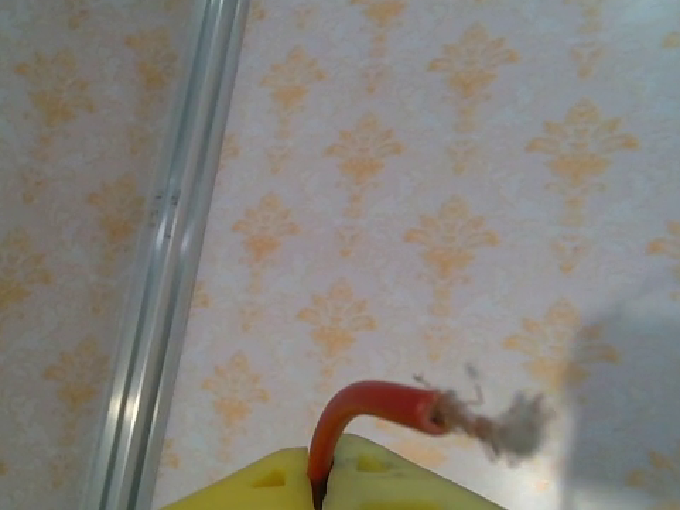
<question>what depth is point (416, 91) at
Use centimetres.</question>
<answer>about 39.6 cm</answer>
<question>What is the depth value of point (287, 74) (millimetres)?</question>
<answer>about 449 mm</answer>
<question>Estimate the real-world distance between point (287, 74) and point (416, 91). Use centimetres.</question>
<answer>about 11.4 cm</answer>
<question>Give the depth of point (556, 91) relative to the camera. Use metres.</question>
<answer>about 0.354 m</answer>
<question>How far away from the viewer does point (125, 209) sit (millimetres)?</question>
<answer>about 415 mm</answer>
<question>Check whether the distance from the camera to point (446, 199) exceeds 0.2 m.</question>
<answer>yes</answer>
